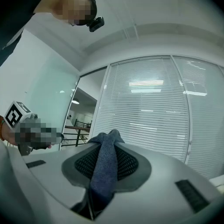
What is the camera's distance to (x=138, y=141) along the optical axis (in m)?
0.576

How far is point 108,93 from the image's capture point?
914 mm

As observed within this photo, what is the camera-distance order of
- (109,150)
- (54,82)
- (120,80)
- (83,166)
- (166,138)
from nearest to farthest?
(83,166)
(109,150)
(166,138)
(120,80)
(54,82)

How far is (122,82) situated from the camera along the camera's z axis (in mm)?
853

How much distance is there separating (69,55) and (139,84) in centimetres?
204.7

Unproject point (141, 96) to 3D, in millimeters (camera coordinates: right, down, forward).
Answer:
(318, -168, 683)

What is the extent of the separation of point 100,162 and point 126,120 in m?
0.637

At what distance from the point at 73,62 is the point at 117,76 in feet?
5.052

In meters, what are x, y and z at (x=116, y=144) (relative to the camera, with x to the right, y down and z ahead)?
(0.007, 0.050, 0.096)

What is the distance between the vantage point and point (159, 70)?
628 millimetres

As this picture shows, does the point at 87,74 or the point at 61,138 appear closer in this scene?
the point at 61,138

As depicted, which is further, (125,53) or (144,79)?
(125,53)

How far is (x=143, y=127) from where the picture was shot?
1.940 feet

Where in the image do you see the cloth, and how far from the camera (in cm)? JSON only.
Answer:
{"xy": [104, 164], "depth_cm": 7.7}

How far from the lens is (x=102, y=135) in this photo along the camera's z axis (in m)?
0.105

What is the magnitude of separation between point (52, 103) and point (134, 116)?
157.7 cm

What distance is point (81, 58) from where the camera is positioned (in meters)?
1.637

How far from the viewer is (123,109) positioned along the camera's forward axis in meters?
0.746
